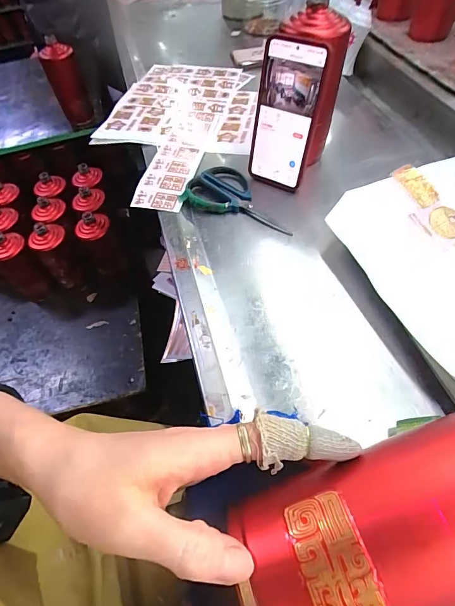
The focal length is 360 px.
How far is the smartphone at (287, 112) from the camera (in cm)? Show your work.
Edge pixels: (299, 38), (277, 187)
Real size parallel to the image plane: about 19.2 cm
Size in pixels = sqrt((299 - 277)^2 + (187 - 38)^2) = 151 px
Depth = focal length * real size / size in pixels = 360 * 19.2 / 151 = 45.8 cm
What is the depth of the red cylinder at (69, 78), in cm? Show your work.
Edge pixels: (47, 37), (88, 126)
Real size parallel to the image plane: about 24.7 cm
Size in pixels = sqrt((88 - 47)^2 + (126 - 37)^2) = 98 px
Depth = focal length * real size / size in pixels = 360 * 24.7 / 98 = 90.7 cm
